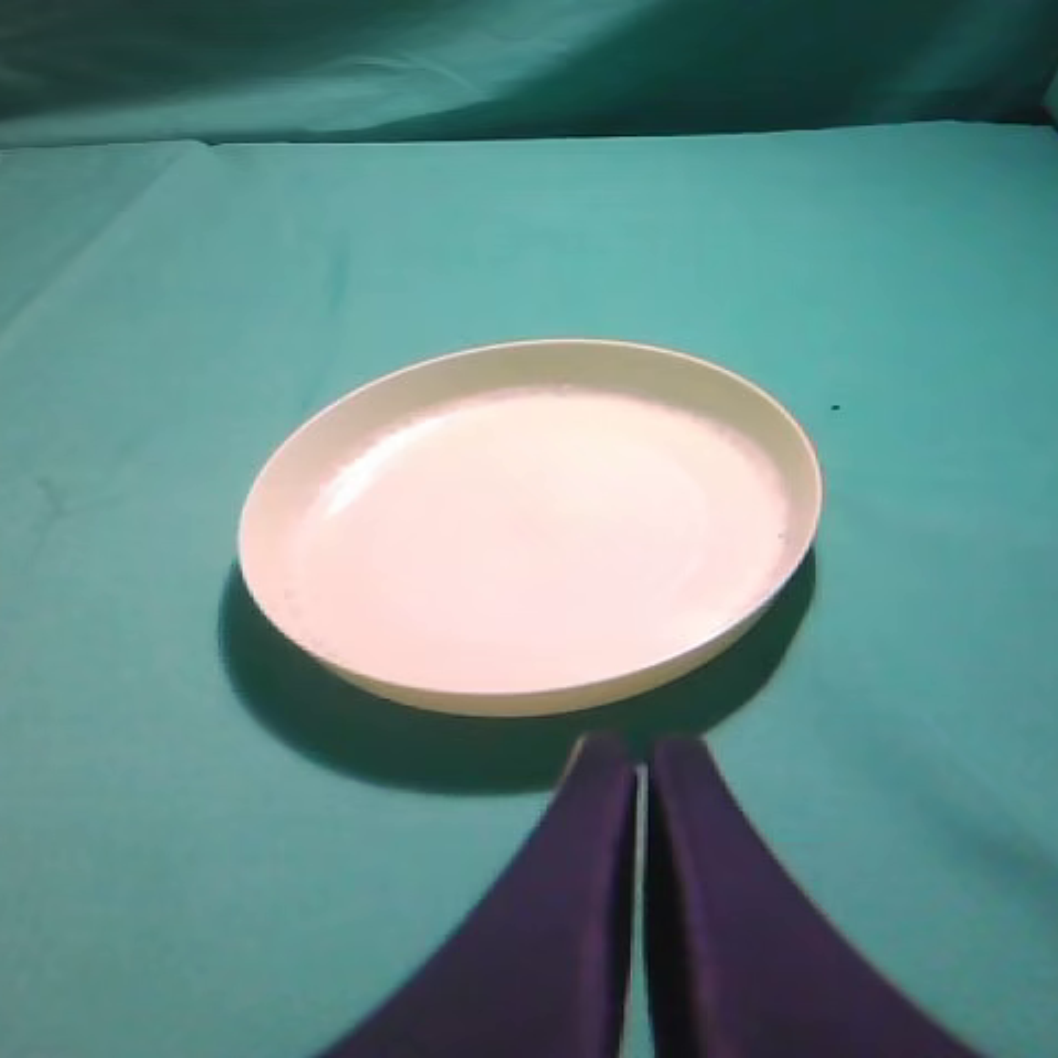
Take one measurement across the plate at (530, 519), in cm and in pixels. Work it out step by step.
Actual span ≈ 17.7 cm
Edge pixels: (239, 527), (816, 527)
Span in pixels = 816 - 239 = 577 px
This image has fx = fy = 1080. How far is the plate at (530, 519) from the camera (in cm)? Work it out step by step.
Distance from the camera = focal length × actual span / span in pixels = 1080 × 17.7 / 577 = 33.1 cm
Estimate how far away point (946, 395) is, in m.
0.417
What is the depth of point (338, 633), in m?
0.321
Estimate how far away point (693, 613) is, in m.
0.322
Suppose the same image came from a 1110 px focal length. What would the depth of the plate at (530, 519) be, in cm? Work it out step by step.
Distance from the camera = focal length × actual span / span in pixels = 1110 × 17.7 / 577 = 34.1 cm
